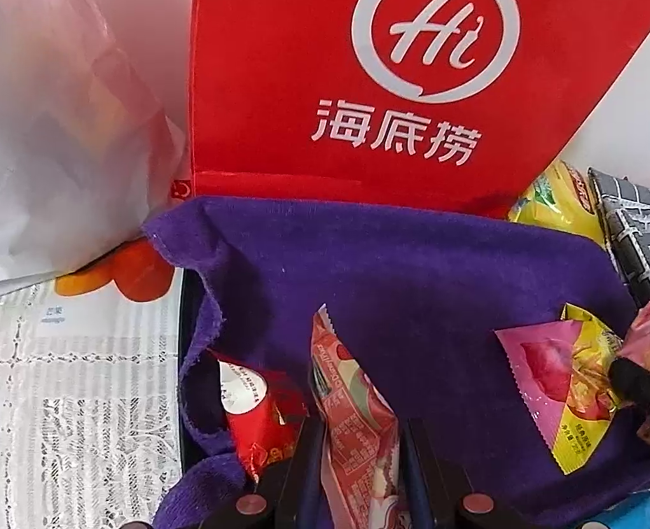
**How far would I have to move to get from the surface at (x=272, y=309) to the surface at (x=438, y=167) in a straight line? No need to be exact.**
130 millimetres

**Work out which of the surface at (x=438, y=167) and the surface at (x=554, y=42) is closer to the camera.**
The surface at (x=554, y=42)

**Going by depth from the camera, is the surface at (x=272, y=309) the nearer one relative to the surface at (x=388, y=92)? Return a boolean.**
False

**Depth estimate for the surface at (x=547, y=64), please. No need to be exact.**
168 millimetres

